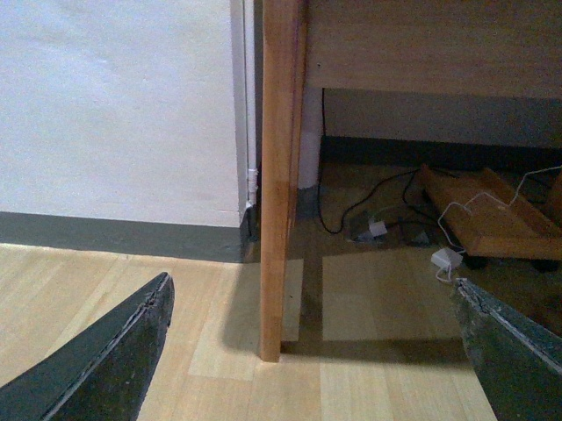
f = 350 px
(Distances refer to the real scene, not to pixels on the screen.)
- Report the point-to-point distance between the point at (291, 357) and the point at (404, 298).
- About 0.313 m apart.
- Depth to the point at (313, 174), please.
- About 1.027 m.
- nearer the camera? the point at (498, 193) or the point at (291, 357)
- The point at (291, 357), it seems.
- Which sits in front relative to the camera, the point at (314, 129) or the point at (404, 298)?
- The point at (404, 298) is nearer.
- Looking at this photo, what's the depth of the point at (372, 259)?
- Looks like 0.926 m.
- Please report the distance between the lens and the point at (274, 300).
- Maybe 0.559 m.
- distance the point at (498, 193) and the point at (274, 300)
- Just about 0.846 m.
